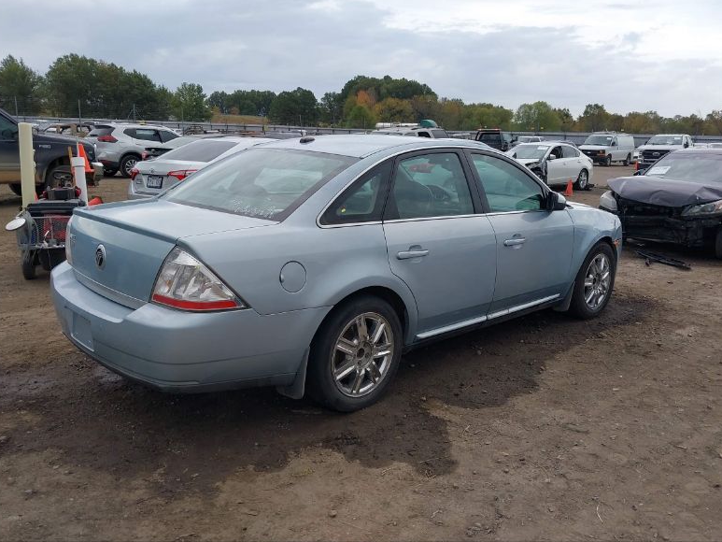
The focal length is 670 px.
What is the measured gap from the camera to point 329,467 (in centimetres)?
348

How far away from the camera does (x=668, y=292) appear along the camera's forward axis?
7502 millimetres

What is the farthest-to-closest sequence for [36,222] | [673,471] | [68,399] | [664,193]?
[664,193] → [36,222] → [68,399] → [673,471]

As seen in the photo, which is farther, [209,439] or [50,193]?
[50,193]

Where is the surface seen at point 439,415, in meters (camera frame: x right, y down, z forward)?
(0.48, 0.89, 4.14)

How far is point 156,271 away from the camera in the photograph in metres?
3.40

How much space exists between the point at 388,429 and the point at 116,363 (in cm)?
155

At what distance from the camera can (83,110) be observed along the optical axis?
160 feet

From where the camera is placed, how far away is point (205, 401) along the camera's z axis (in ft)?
13.8

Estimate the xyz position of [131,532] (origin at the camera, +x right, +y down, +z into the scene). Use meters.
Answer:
(-0.99, 1.12, 2.89)

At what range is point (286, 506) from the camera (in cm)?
313

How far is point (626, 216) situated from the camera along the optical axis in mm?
9459

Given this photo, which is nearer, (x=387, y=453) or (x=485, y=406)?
(x=387, y=453)

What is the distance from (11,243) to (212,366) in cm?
752

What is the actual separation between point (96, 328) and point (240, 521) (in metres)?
1.33

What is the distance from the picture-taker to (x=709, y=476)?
3517 mm

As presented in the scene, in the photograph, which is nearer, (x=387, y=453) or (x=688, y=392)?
(x=387, y=453)

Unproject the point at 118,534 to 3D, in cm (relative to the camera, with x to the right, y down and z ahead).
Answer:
(-103, 112, 288)

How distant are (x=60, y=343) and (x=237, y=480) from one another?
2550 mm

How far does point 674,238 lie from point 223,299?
7663mm

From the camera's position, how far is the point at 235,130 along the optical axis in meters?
48.0

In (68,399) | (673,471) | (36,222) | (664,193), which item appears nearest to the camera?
(673,471)

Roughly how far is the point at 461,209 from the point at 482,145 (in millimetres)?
685
